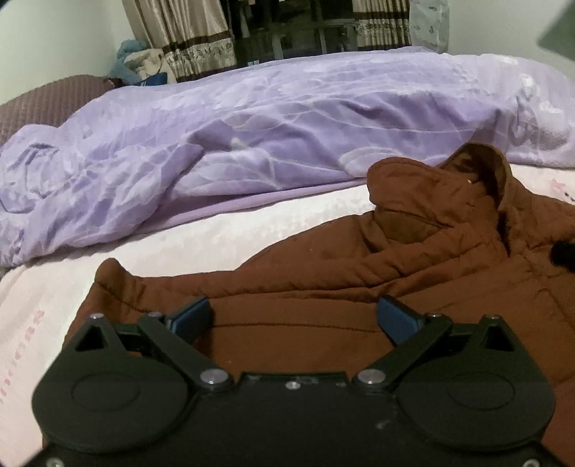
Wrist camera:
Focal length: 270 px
lens-to-pixel (378, 56) distance	42.2cm
measured depth of pixel (102, 146)	42.1cm
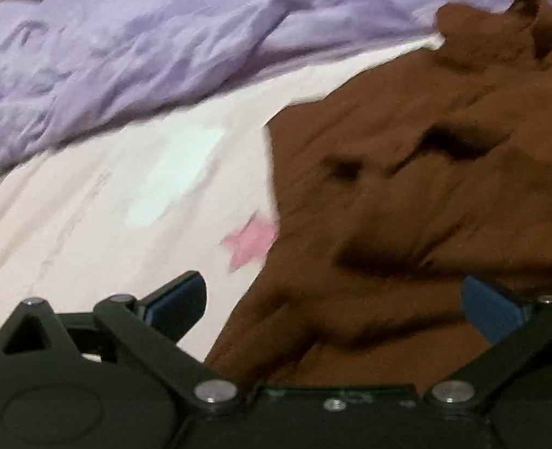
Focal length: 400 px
lens-to-pixel (237, 27) distance	47.7cm
measured depth of pixel (200, 59)	47.5cm
